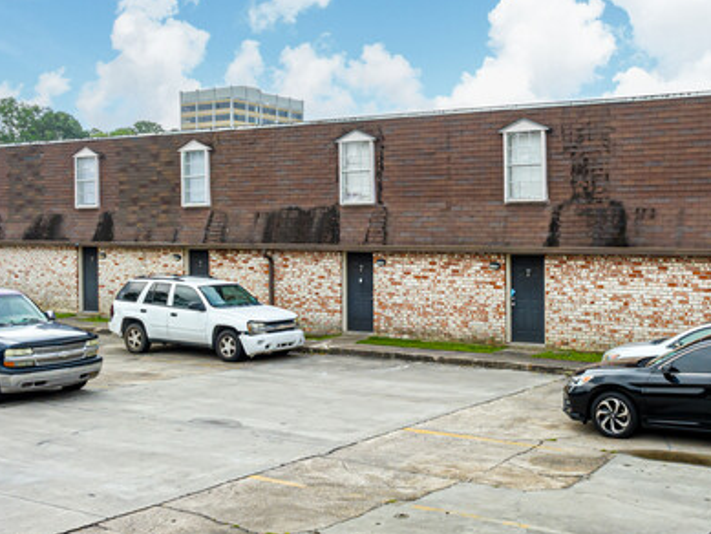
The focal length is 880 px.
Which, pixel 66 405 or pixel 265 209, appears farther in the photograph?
pixel 265 209

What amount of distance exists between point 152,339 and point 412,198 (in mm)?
7195

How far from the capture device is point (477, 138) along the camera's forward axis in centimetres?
2148

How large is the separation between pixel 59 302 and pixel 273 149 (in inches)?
403

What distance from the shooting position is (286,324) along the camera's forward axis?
20.3 m

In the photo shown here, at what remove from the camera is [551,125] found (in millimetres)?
20487

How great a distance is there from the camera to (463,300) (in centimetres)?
2149

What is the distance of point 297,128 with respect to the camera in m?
24.9

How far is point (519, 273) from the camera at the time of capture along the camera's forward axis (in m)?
20.8

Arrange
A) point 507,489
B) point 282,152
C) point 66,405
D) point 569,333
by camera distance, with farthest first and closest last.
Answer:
1. point 282,152
2. point 569,333
3. point 66,405
4. point 507,489

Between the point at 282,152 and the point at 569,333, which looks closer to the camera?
the point at 569,333

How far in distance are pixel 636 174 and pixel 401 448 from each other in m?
10.6

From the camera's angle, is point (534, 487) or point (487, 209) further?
point (487, 209)

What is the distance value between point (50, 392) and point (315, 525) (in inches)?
362

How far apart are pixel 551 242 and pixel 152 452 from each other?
452 inches

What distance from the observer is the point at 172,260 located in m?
27.4

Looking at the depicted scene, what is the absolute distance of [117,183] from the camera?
28987mm

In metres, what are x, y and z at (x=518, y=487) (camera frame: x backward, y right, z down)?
(-9.64, 1.79, 2.41)

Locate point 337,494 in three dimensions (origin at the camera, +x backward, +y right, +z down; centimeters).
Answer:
(-949, -18, 240)

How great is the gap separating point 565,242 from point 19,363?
38.1 ft

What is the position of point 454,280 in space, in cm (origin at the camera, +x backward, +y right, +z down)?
(-2159, 243, 34)

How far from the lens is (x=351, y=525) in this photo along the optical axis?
8.42 metres

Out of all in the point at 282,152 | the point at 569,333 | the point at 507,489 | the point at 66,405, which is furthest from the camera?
the point at 282,152
